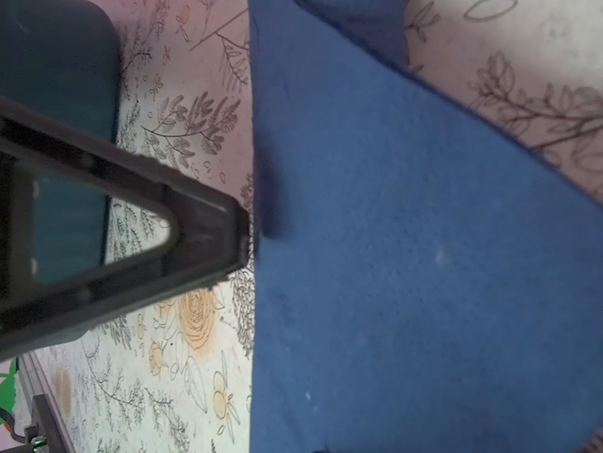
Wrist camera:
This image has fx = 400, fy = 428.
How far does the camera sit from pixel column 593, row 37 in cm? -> 6.4 centimetres.
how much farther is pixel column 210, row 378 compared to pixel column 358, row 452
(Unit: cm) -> 8.5 centimetres.
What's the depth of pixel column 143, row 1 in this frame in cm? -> 25.4 centimetres.
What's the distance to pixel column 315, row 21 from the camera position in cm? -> 9.9 centimetres.
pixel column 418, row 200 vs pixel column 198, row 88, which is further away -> Pixel column 198, row 88.
